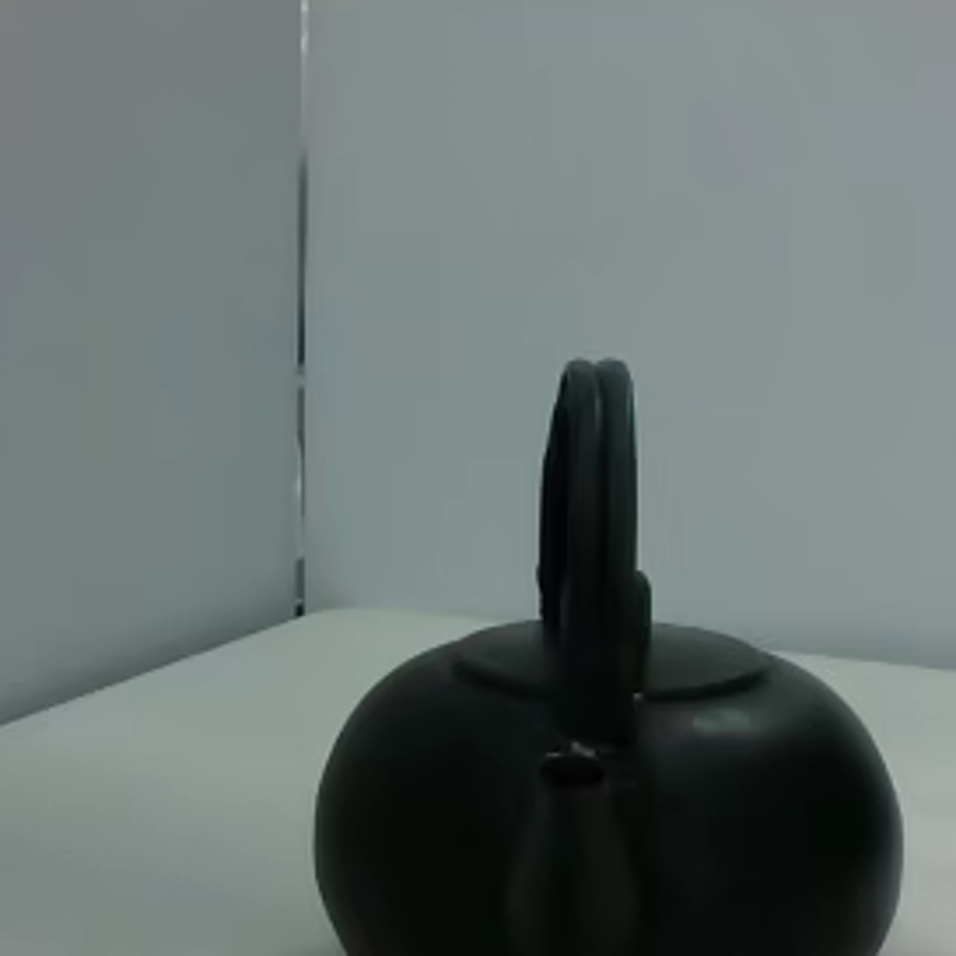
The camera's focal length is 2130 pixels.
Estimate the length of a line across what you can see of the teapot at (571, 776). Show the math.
Actual size ≈ 11.5 cm
Edge pixels: (337, 933), (760, 652)
Apparent size = √((760 - 337)² + (933 - 652)²) = 508 px
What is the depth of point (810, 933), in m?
0.454
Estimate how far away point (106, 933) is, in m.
0.570
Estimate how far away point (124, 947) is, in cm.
56.1
